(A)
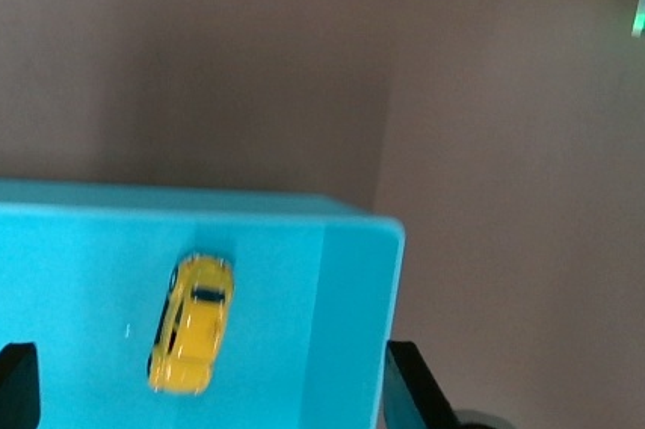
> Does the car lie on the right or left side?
left
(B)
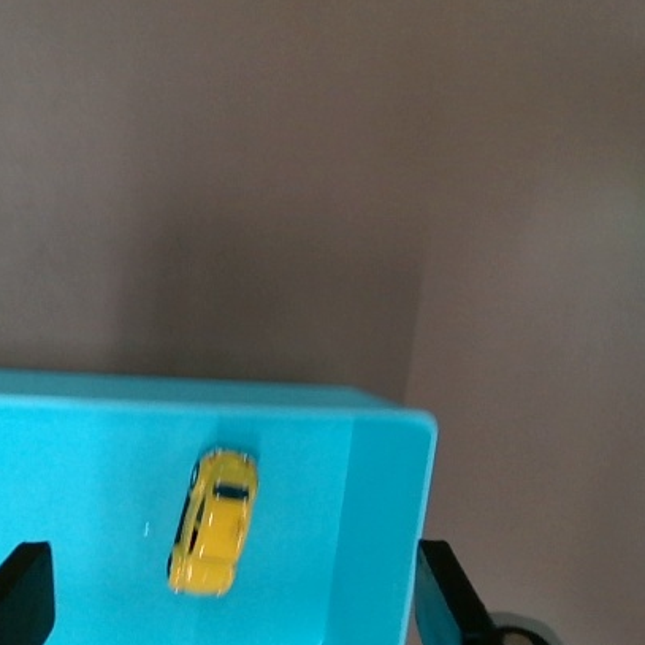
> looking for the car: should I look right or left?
left
